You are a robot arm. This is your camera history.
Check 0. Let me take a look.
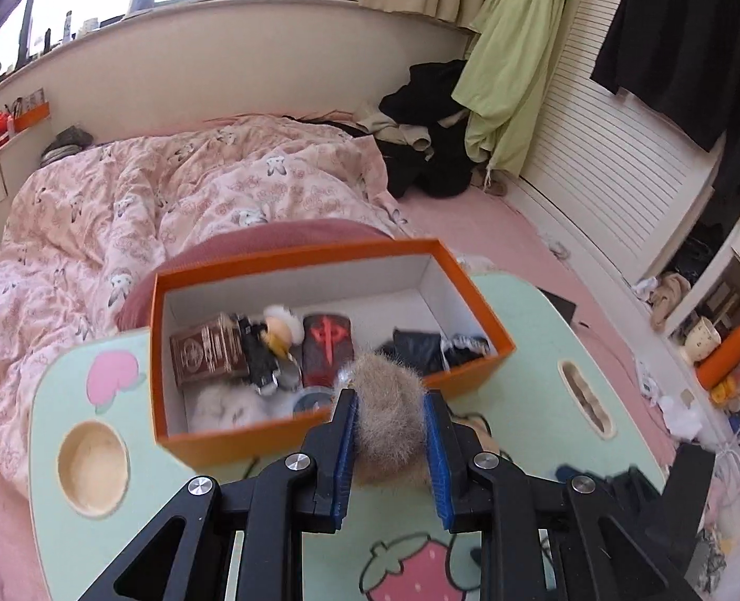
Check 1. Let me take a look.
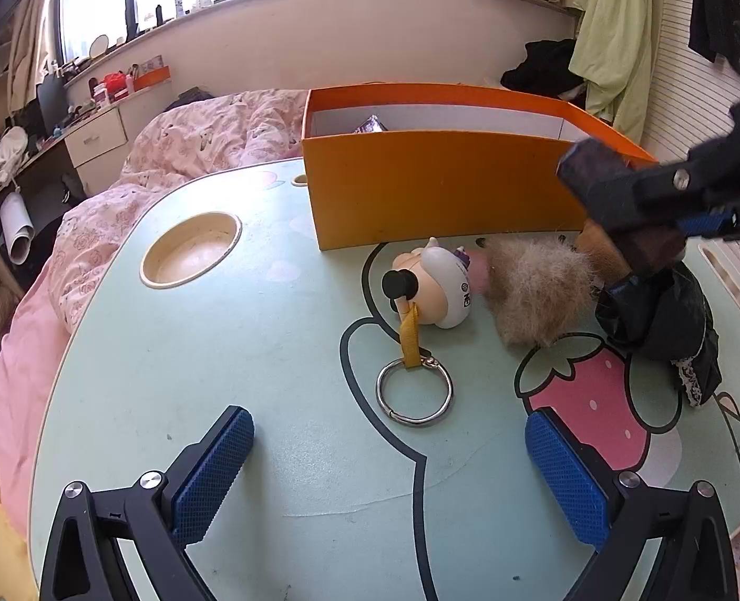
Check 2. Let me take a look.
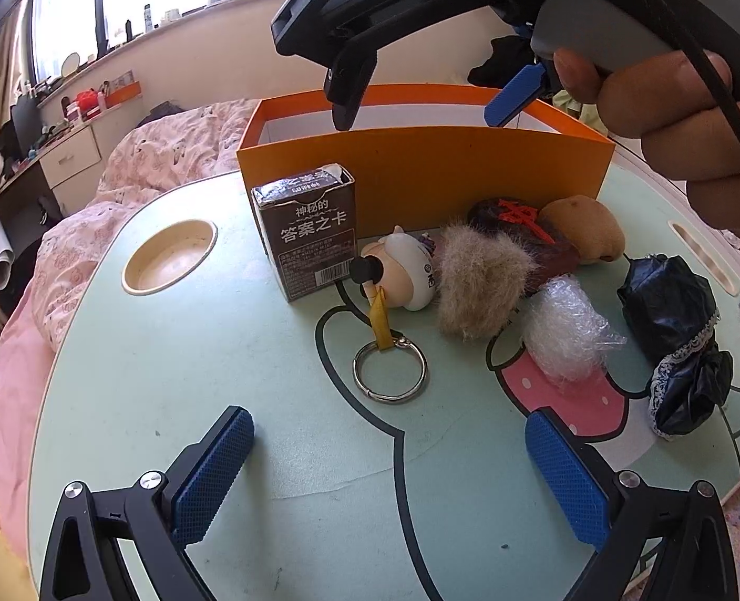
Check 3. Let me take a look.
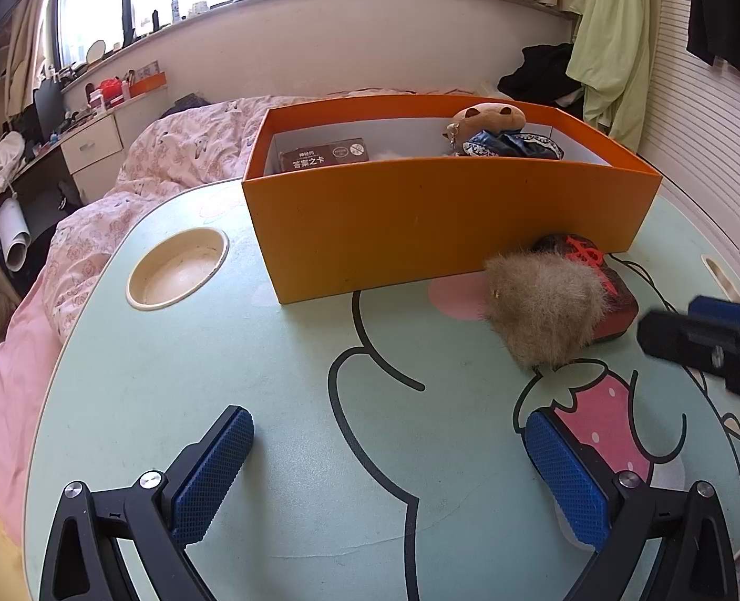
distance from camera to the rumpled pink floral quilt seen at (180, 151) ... 69.6 centimetres
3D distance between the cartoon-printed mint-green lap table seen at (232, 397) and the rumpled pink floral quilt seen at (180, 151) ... 86.3 centimetres
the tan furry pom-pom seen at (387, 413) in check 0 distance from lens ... 10.5 centimetres
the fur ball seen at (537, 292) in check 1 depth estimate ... 10.5 centimetres
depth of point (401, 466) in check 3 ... 9.9 centimetres
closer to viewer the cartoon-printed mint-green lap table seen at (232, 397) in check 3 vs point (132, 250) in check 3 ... The cartoon-printed mint-green lap table seen at (232, 397) in check 3
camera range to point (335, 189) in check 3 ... 11.4 centimetres
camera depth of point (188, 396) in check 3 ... 11.9 centimetres
